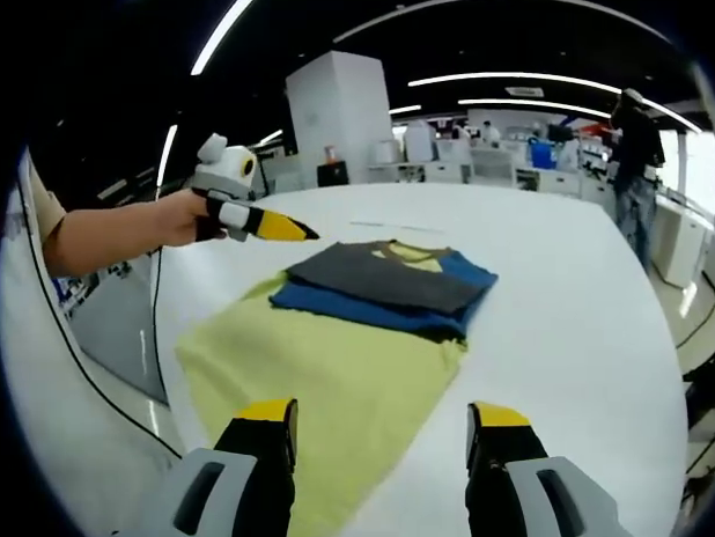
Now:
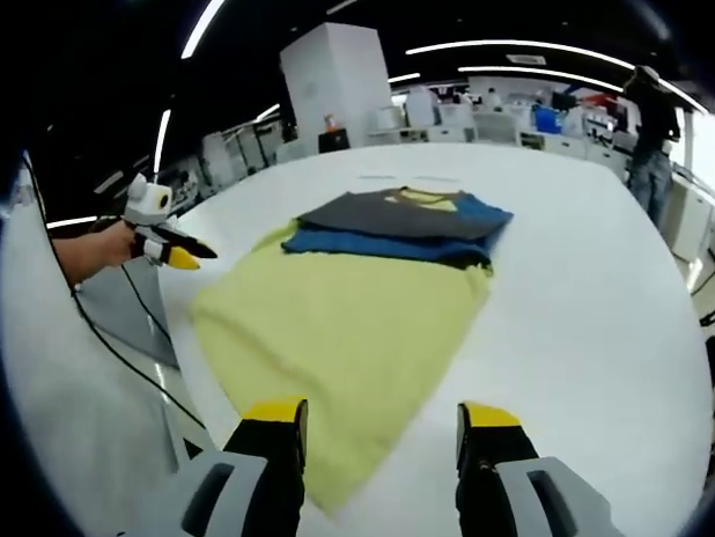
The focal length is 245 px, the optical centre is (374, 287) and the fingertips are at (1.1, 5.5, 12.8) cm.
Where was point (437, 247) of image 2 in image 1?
[417, 317]
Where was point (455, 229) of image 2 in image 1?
[436, 297]
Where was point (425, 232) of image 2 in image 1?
[406, 298]
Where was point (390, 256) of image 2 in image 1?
[370, 323]
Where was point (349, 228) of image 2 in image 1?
[334, 287]
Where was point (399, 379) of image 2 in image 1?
[368, 450]
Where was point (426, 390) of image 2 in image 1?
[392, 461]
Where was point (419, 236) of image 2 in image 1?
[400, 303]
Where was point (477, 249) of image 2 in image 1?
[454, 324]
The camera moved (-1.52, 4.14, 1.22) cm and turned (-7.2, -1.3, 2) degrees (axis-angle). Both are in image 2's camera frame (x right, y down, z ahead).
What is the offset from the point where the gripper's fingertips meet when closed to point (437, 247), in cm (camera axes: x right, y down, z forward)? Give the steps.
Same point in image 1: (417, 317)
Lens distortion: small
Without the rotation = (417, 317) rotated by (7.2, 1.3, -2) degrees = (423, 285)
Parallax in y = 285 − 247 = 38 px
Pixels from centre = 285 − 287 = -2 px
Depth = (focal length × move down − pixels from centre × move ahead) / parallax = (245 × 4.14 − (-2) × 1.22) / 38 = (1014.3 − (-2.44)) / 38 = 1016.74 / 38 = 26.8 cm
Right of the camera ≈ 7.2 cm
Down from the camera ≈ -4.5 cm
Offset = (right, down, depth) − fingertips = (7.2, -4.5, 26.8) − (1.1, 5.5, 12.8) = (6.1, -10.0, 14.0) cm
If I closed now, would that point be between the fingertips? no
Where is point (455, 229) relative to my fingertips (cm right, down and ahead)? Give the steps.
Same point in image 1: (436, 297)
Lens distortion: too large to triangulate
Depth by eye ≈ 27.0 cm
Right of the camera ≈ 9.4 cm
Down from the camera ≈ -6.7 cm
Offset = (right, down, depth) − fingertips = (9.4, -6.7, 27.0) − (1.1, 5.5, 12.8) = (8.3, -12.2, 14.2) cm
If I closed now, would that point be between the fingertips? no
